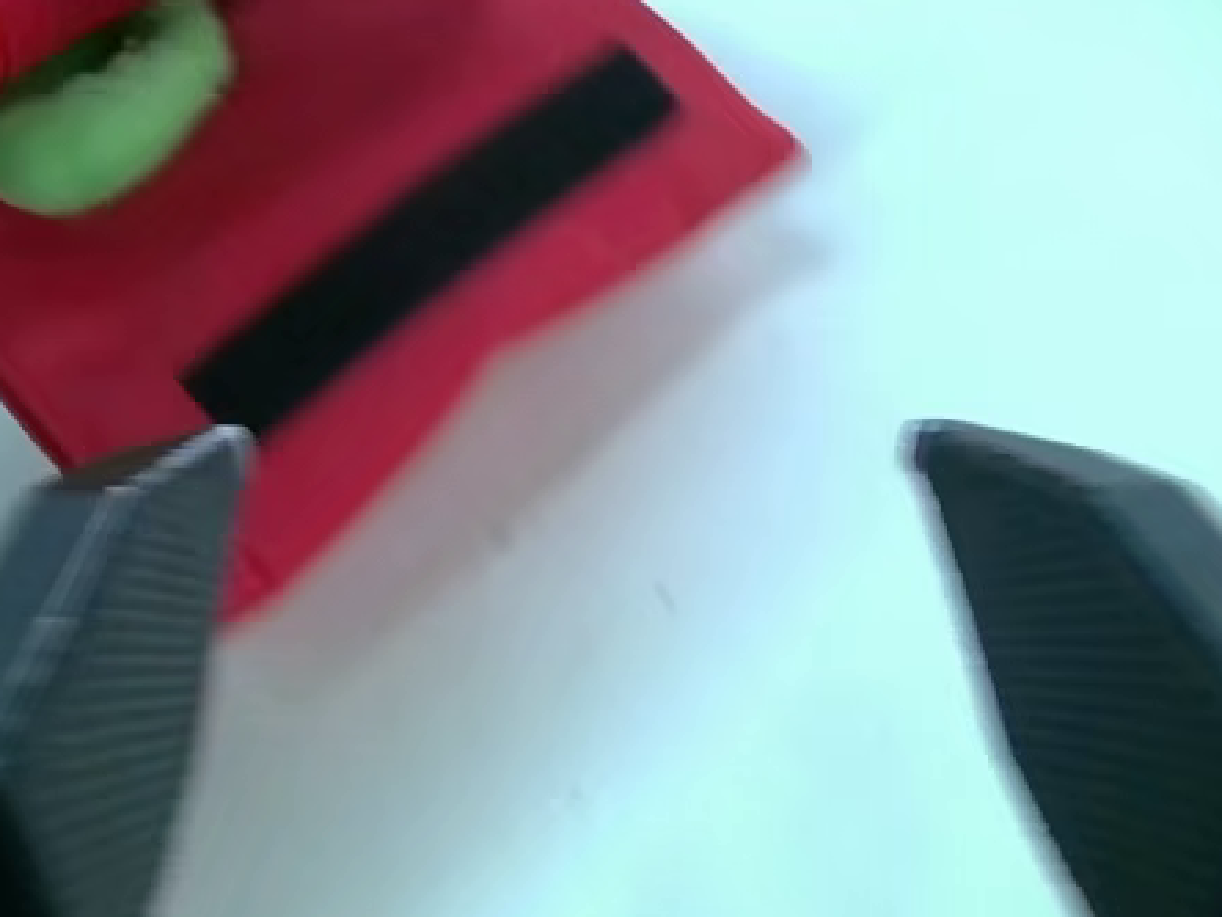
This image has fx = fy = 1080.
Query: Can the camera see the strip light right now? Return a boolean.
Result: false
